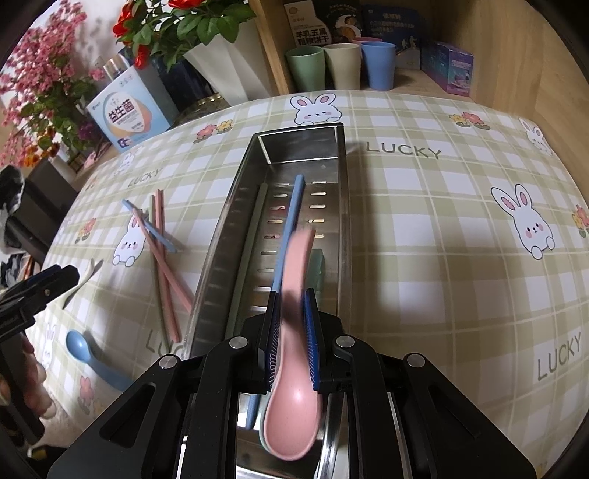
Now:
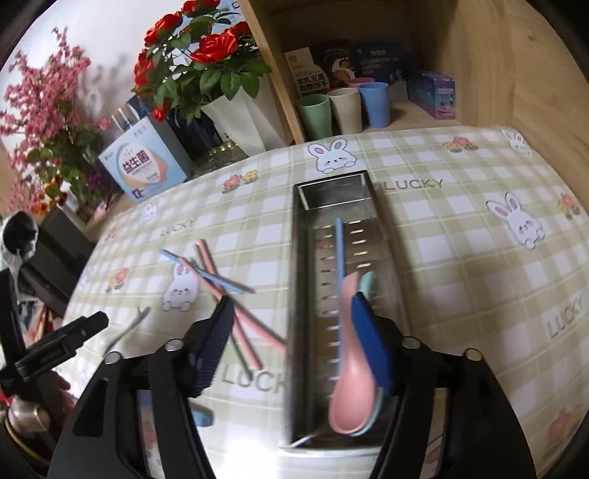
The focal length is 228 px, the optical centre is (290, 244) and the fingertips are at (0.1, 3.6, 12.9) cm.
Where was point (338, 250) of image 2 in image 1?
[288, 214]
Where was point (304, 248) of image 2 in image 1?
[252, 206]
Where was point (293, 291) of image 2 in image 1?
[211, 257]
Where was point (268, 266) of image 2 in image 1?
[210, 224]
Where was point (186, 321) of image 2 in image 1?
[128, 277]
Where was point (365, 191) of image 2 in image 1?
[338, 148]
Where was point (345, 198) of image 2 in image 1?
[316, 154]
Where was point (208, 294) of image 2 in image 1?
[150, 250]
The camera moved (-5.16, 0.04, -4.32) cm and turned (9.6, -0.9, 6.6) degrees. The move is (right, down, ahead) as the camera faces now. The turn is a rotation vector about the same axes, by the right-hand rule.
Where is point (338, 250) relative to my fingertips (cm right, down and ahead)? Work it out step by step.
In image 1: (288, 214)
Lens distortion: small
Without the rotation = (288, 214) rotated by (-9.6, 0.9, -6.6) degrees = (290, 253)
Shift in x = 290 - 338 = -48 px
Pixels from centre = 290 - 290 = 0 px
Depth = (focal length * move right - pixels from centre * move ahead) / shift = (228 * (-5.16) - 0 * (-4.32)) / (-48) = (-1176.48 - 0) / (-48) = -1176.48 / (-48) = 24.5 cm
Right of the camera = (x - centre x) * depth / focal length = (338 - 290) * 24.5 / 228 = 5.2 cm
Down from the camera = (y - centre y) * depth / focal length = (250 - 244) * 24.5 / 228 = 0.6 cm
Offset = (right, down, depth) - fingertips = (5.2, 0.6, 24.5) - (0.1, 3.6, 12.9) = (5.1, -3.0, 11.6) cm
Between the fingers? no
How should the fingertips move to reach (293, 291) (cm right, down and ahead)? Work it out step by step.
In image 1: (211, 257)
Lens distortion: small
Without the rotation = (211, 257) rotated by (-9.6, 0.9, -6.6) degrees = (217, 305)
Shift in x = 217 - 293 = -76 px
Pixels from centre = 217 - 290 = -73 px
Depth = (focal length * move right - pixels from centre * move ahead) / shift = (228 * (-5.16) - (-73) * (-4.32)) / (-76) = (-1176.48 - 315.36) / (-76) = -1491.84 / (-76) = 19.6 cm
Right of the camera = (x - centre x) * depth / focal length = (293 - 290) * 19.6 / 228 = 0.3 cm
Down from the camera = (y - centre y) * depth / focal length = (291 - 244) * 19.6 / 228 = 4.0 cm
Offset = (right, down, depth) - fingertips = (0.3, 4.0, 19.6) - (0.1, 3.6, 12.9) = (0.2, 0.4, 6.7) cm
Between the fingers? no
